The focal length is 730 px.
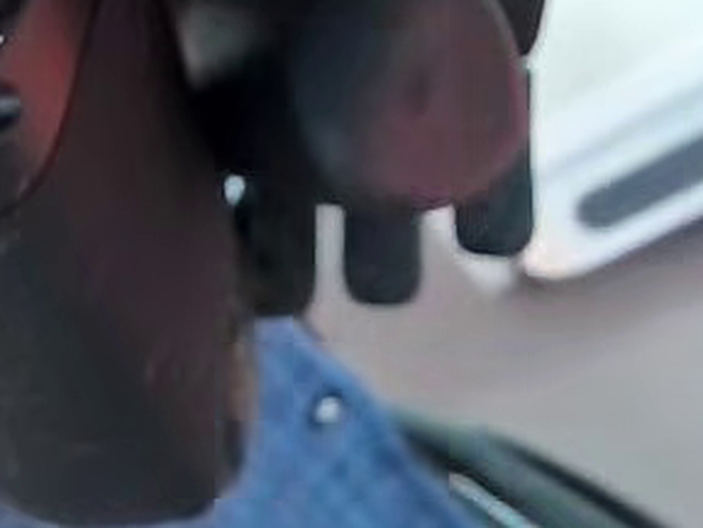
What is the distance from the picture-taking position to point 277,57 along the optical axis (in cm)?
7.4

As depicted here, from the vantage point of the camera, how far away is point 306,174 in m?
0.08

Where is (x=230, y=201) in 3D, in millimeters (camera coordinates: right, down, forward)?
(-14, -7, 84)

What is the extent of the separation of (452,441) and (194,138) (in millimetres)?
312

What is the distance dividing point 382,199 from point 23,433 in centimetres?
4.3

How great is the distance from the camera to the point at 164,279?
7.1 cm

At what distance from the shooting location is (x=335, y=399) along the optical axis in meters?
0.28

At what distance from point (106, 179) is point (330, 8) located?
1.13 inches

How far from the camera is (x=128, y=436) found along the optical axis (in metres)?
0.07

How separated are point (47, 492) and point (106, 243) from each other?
0.099ft

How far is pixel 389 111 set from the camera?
75 millimetres

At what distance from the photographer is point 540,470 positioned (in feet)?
1.23

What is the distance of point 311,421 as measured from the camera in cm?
27.0

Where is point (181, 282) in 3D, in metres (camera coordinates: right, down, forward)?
(-0.017, 0.002, 0.074)

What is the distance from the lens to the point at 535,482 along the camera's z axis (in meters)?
0.37

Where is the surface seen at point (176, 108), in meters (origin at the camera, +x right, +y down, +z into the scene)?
(-0.018, -0.016, 0.072)
